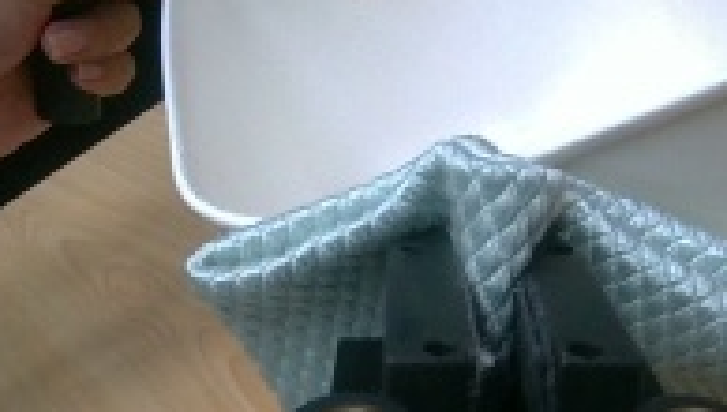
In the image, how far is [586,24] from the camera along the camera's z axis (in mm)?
360

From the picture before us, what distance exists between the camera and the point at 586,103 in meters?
0.369

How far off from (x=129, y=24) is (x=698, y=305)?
25.6cm

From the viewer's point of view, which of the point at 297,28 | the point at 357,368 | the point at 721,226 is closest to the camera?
the point at 357,368

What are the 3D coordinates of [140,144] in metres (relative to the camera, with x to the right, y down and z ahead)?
(-0.144, -0.039, 0.537)

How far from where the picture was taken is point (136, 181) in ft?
1.613

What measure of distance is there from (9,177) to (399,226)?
505mm

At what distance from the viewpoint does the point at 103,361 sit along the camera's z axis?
0.358 meters

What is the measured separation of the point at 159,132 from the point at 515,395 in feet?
1.578

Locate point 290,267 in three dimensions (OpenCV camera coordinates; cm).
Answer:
(-0.9, 0.8, 10.1)

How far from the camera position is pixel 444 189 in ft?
0.327

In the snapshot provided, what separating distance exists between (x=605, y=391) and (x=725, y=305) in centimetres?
3.8

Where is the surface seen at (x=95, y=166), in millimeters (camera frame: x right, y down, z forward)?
(-171, -24, 533)

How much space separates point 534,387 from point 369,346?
21 millimetres

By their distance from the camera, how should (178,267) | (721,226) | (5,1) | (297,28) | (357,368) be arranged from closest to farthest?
1. (357,368)
2. (721,226)
3. (5,1)
4. (297,28)
5. (178,267)

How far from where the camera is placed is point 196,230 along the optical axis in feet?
1.384

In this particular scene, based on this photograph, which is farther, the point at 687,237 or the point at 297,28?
the point at 297,28

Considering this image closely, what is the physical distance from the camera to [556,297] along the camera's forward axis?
3.39 inches

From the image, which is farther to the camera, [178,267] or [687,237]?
[178,267]

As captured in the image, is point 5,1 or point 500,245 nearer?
point 500,245

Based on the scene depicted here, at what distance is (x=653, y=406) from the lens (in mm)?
71

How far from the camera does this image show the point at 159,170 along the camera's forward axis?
1.620 feet
